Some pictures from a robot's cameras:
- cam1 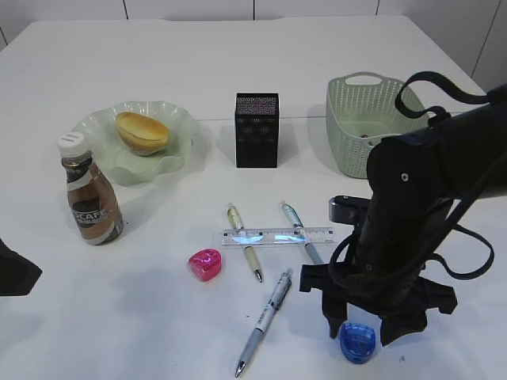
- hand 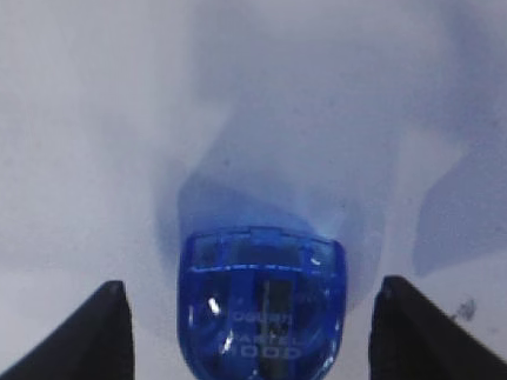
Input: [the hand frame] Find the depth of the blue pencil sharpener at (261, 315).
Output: roughly 12.5 centimeters
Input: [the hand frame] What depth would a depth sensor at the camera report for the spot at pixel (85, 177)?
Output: roughly 13.3 centimeters
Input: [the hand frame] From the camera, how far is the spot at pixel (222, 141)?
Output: roughly 12.8 centimeters
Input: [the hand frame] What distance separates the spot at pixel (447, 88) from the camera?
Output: roughly 12.1 centimeters
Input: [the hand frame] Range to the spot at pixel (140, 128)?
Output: roughly 12.8 centimeters
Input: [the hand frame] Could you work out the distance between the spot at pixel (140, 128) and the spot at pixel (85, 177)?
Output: roughly 1.8 centimeters
